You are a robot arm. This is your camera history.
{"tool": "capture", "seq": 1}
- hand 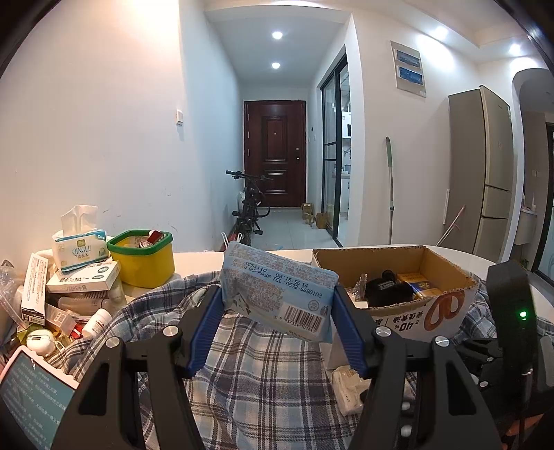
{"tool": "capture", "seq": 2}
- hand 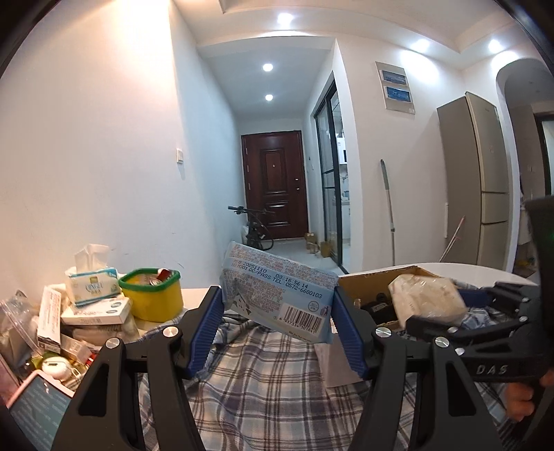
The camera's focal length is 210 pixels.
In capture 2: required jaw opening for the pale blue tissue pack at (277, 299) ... 38 mm
